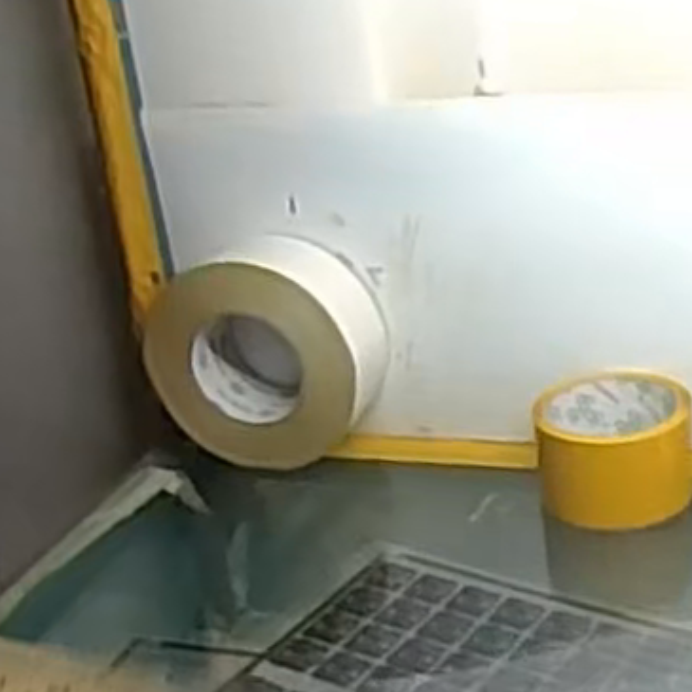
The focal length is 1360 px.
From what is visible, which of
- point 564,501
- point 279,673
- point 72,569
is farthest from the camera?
point 72,569

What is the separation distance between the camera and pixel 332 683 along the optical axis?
0.673 metres

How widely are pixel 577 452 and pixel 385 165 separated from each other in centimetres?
22.7

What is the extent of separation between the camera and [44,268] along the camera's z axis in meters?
1.077

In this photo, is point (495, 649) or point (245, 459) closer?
point (495, 649)

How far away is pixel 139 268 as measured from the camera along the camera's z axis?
91.4 centimetres

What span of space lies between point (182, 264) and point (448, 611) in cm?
31.9

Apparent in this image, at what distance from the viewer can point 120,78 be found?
34.63 inches

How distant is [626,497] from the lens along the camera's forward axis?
0.772 m

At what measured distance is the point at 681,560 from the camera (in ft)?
2.727

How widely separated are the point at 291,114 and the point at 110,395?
35.0 centimetres

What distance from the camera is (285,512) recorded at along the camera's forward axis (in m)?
1.045

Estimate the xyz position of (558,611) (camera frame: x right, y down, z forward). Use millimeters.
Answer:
(111, 138, 704)

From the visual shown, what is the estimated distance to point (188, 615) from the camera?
103.8 centimetres

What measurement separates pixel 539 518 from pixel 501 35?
30.8cm

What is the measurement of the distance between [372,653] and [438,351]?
0.825ft

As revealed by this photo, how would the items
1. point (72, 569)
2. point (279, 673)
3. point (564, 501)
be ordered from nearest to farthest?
1. point (279, 673)
2. point (564, 501)
3. point (72, 569)

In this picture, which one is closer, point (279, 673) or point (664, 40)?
point (279, 673)

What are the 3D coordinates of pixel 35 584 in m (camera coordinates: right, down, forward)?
(-0.184, 0.142, 0.838)

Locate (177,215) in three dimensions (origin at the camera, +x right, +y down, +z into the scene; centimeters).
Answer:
(-11.1, -8.7, 91.2)

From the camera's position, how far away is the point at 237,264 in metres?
0.856

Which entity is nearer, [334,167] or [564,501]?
[564,501]

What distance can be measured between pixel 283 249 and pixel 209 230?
2.12 inches
